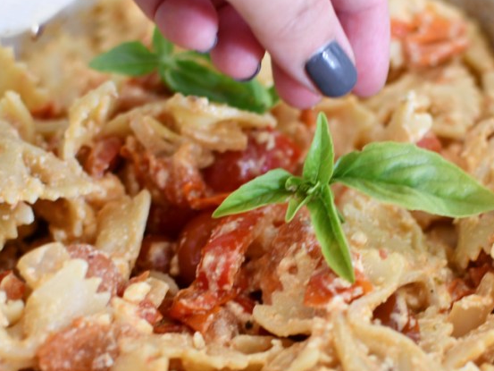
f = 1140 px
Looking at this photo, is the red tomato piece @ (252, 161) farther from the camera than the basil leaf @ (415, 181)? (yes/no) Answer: yes
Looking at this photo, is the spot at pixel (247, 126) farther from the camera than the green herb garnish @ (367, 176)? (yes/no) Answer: yes
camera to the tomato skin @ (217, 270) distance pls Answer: around 26.7 centimeters
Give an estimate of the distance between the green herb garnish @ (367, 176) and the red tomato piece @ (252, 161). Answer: around 4.8 centimeters
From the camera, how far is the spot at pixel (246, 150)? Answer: around 30.1 centimeters
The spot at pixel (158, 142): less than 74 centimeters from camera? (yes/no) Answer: yes
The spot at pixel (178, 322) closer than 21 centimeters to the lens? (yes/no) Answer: no
